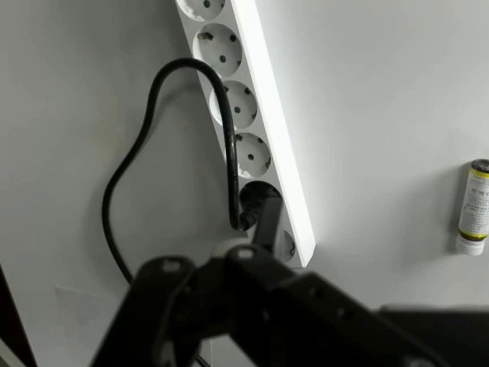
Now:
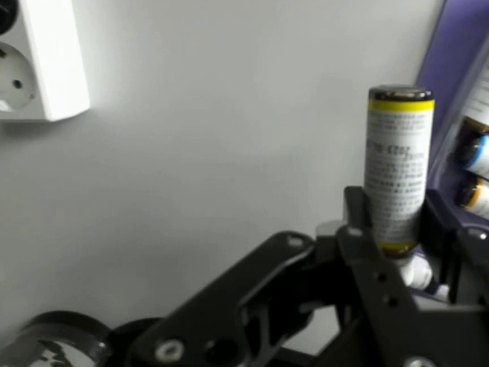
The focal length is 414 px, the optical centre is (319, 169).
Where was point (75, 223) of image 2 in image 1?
hidden
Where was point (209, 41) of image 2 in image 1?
[402, 193]
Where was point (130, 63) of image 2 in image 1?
[346, 211]
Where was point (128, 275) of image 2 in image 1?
hidden
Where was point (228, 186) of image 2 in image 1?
[422, 286]
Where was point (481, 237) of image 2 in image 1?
on the gripper
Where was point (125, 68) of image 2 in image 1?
[342, 215]
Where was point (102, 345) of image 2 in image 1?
out of view
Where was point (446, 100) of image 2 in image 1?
out of view
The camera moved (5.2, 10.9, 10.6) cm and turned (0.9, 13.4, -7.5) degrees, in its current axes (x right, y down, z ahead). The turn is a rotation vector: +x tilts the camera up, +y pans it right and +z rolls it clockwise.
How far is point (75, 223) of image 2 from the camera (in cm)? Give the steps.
Match in image 1: hidden, so can't triangulate
Depth by eye ≈ 30.6 cm
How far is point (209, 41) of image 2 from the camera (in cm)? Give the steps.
Match in image 1: (402, 193)
Lens distortion: small
With the camera's turn undone = (402, 193) rotated by (-0.9, -13.4, 7.5) degrees = (300, 203)
Disparity in y = 203 - 41 = 162 px
Pixels from centre = 203 - 169 = 34 px
Depth = (focal length * move down - pixels from centre * move ahead) / disparity = (414 * 10.9 - 34 * 10.6) / 162 = (4512.6 - 360.4) / 162 = 4152.2 / 162 = 25.6 cm
